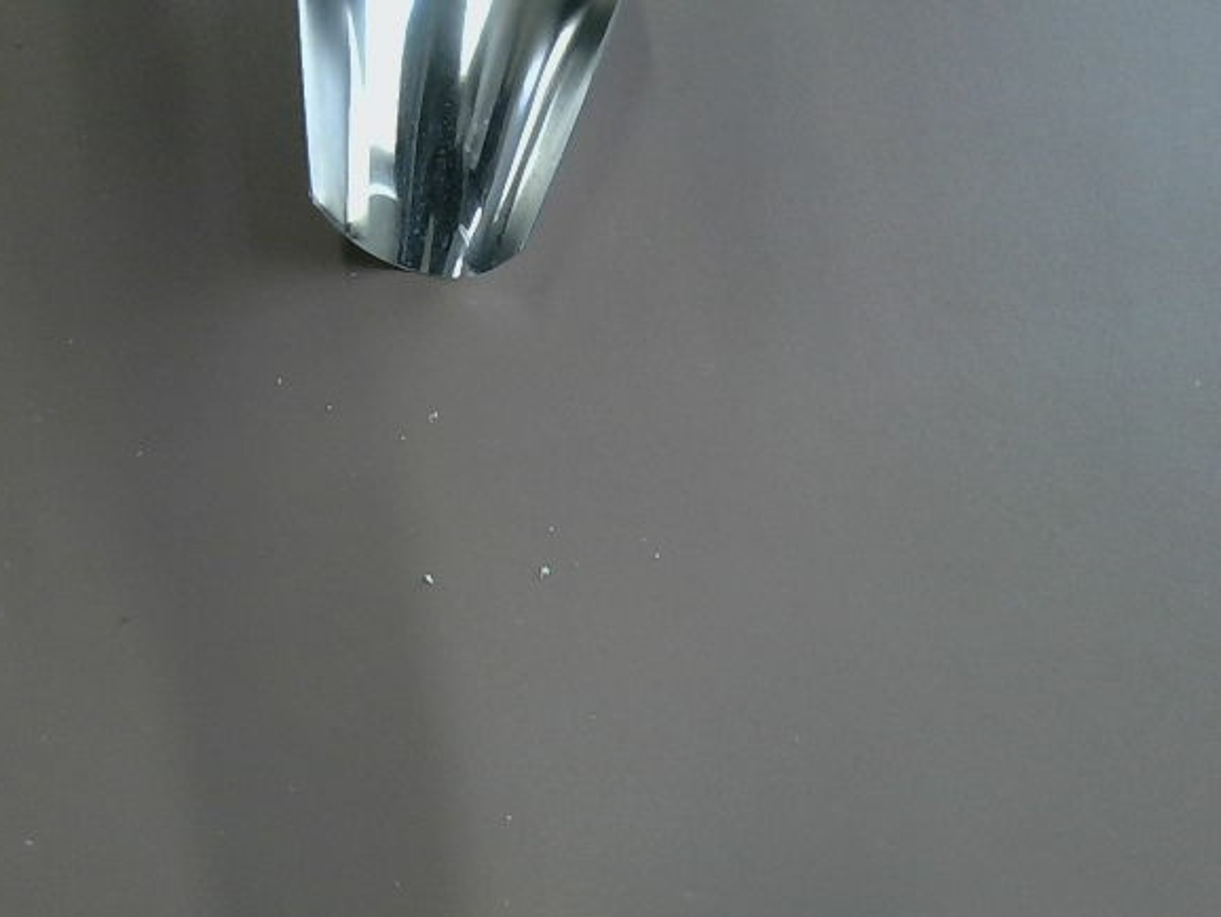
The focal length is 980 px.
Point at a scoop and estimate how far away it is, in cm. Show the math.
Position in the image: (453, 106)
Opposite edges: (305, 122), (575, 122)
Size in pixels = 575 − 305 = 270 px
Real size ≈ 8.1 cm
Depth = focal length × real size ÷ size in pixels = 980 × 8.1 ÷ 270 = 29.4 cm
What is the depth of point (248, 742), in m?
0.341
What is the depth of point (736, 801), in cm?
33.6
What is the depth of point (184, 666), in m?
0.339
